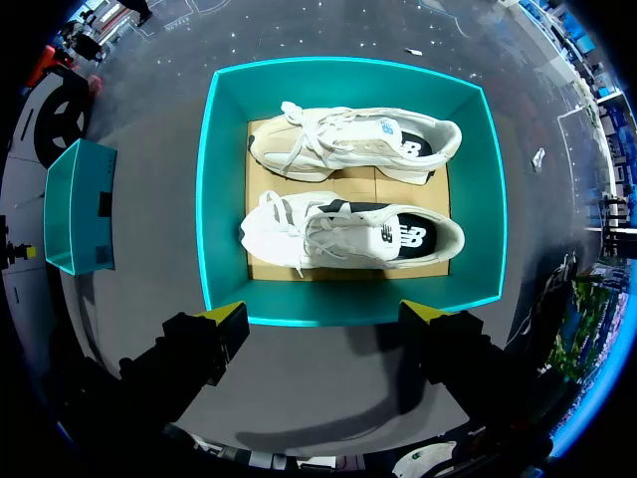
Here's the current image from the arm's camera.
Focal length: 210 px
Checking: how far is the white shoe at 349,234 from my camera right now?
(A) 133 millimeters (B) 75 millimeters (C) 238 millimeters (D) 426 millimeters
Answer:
C
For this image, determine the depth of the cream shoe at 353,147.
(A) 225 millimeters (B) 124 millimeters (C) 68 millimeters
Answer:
A
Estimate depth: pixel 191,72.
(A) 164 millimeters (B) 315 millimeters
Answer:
B
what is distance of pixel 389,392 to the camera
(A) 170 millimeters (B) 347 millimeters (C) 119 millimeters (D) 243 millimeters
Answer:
B
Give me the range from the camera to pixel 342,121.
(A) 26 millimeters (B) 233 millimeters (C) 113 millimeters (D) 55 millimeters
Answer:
B
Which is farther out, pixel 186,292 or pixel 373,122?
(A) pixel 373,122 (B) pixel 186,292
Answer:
B
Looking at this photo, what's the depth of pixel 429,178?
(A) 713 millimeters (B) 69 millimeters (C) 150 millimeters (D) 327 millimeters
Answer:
D
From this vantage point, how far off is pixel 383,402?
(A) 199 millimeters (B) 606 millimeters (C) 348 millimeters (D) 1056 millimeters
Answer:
C
